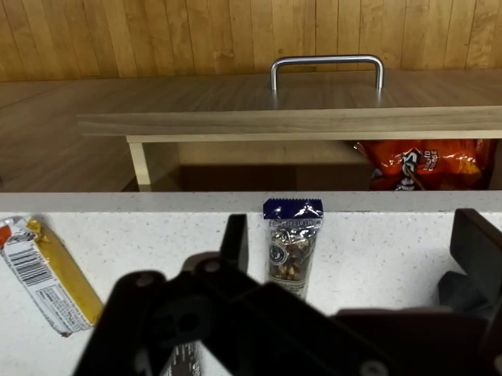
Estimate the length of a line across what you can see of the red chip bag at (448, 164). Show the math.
Actual size ≈ 11.8 cm
Endpoints: (373, 166), (491, 164)
Size in the image = √((491 - 373)² + (166 - 164)²) = 118 px
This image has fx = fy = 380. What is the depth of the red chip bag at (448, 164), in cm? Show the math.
Distance from the camera = focal length × actual size / size in the image = 380 × 11.8 / 118 = 38.0 cm
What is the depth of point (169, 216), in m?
0.310
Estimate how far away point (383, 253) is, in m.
0.309
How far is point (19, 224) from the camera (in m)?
0.305
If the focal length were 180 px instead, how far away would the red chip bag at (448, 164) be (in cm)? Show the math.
Distance from the camera = focal length × actual size / size in the image = 180 × 11.8 / 118 = 18.0 cm
